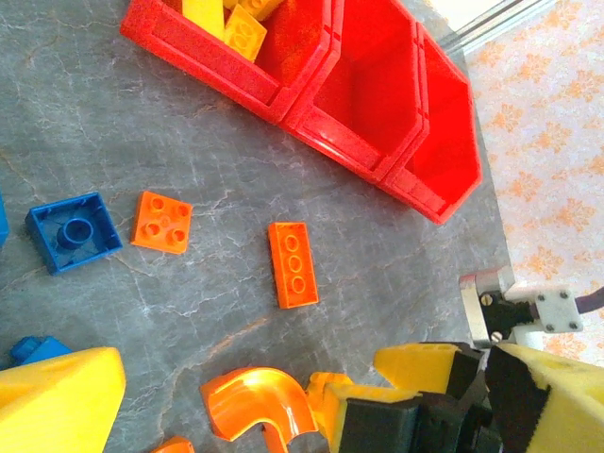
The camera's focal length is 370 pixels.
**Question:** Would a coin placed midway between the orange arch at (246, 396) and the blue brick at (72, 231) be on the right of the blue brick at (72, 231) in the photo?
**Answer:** yes

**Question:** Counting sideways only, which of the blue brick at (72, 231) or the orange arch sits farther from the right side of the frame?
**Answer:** the blue brick

